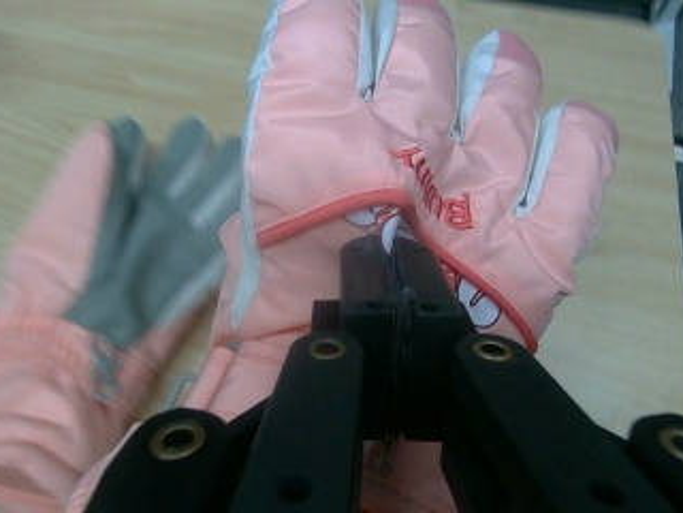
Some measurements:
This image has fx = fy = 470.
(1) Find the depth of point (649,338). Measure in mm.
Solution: Along the camera's viewing axis, point (649,338) is 231 millimetres out.
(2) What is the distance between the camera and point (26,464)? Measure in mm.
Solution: The depth of point (26,464) is 174 millimetres.
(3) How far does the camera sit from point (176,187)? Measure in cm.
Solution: The estimated depth of point (176,187) from the camera is 25.7 centimetres.
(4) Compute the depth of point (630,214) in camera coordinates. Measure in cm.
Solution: Point (630,214) is at a depth of 27.4 centimetres.
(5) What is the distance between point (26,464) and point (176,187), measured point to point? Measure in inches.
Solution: The actual distance between point (26,464) and point (176,187) is close to 5.8 inches.
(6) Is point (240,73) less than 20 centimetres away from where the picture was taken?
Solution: no
